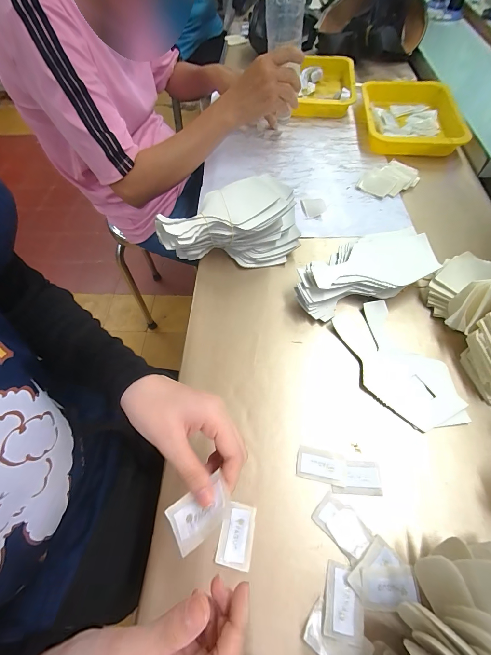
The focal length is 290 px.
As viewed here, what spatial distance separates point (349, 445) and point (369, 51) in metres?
0.921

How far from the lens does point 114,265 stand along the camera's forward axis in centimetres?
144.6

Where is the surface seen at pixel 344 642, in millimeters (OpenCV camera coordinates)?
(88, 282, 258)

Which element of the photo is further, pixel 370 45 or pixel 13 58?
pixel 370 45

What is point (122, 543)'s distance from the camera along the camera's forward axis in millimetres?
360

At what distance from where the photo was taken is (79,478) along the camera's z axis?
0.305 meters

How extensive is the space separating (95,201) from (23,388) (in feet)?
1.999

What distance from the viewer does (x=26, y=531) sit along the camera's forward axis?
10.02 inches

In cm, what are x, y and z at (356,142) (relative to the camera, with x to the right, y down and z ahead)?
(23.3, -39.1, 60.6)

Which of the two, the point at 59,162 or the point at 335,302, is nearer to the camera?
the point at 335,302

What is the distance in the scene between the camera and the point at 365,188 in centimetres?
53.0

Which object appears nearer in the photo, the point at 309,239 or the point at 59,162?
the point at 309,239

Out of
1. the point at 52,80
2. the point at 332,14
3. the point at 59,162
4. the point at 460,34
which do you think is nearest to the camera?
the point at 52,80

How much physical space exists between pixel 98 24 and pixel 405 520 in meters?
0.892

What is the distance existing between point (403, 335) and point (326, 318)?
10.7 centimetres

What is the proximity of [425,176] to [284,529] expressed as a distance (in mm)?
643

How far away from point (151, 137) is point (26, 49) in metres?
0.276

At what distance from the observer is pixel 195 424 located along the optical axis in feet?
0.753

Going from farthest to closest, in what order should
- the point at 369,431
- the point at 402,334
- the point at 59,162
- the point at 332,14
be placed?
the point at 332,14 > the point at 59,162 > the point at 402,334 > the point at 369,431

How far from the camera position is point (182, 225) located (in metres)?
0.439

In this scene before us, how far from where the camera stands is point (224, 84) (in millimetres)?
606

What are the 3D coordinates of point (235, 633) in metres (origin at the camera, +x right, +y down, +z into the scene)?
(-0.007, 0.196, 0.184)

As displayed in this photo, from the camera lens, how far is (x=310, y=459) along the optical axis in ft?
1.089
